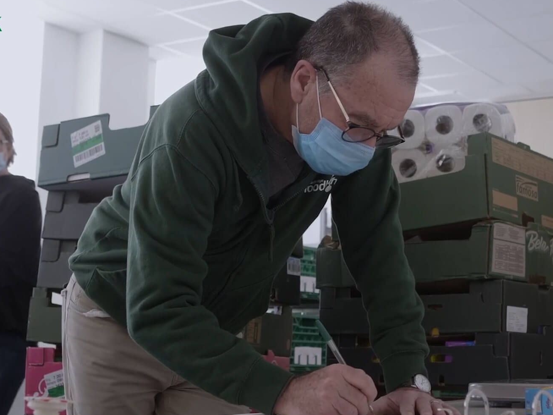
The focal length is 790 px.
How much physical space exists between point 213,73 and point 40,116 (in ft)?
14.3

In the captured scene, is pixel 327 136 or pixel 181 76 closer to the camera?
pixel 327 136

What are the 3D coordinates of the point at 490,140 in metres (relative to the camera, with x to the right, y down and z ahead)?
(0.53, -0.17, 1.96)

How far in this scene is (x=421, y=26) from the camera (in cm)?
529

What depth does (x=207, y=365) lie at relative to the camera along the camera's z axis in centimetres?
101

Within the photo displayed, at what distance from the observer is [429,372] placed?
196 centimetres

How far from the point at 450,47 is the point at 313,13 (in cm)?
117

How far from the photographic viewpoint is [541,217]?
85.3 inches

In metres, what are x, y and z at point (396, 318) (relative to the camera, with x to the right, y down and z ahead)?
(0.21, 0.19, 1.36)

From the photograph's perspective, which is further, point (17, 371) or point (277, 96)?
point (17, 371)

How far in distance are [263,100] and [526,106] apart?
629 cm

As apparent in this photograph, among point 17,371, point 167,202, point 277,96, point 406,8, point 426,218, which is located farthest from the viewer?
point 406,8

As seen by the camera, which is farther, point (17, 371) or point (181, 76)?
point (181, 76)

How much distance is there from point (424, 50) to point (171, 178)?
4993 millimetres

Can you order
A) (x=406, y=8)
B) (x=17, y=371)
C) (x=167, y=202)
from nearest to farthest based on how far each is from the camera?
1. (x=167, y=202)
2. (x=17, y=371)
3. (x=406, y=8)

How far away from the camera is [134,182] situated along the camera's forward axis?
1168 millimetres

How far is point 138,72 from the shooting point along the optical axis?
5780 mm

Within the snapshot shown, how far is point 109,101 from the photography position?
18.3 feet

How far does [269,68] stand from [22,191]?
65.1 inches

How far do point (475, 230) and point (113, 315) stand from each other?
3.32ft

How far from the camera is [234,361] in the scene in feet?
3.31

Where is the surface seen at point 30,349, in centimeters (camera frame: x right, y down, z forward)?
(-70, 40, 226)

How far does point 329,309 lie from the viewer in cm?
216
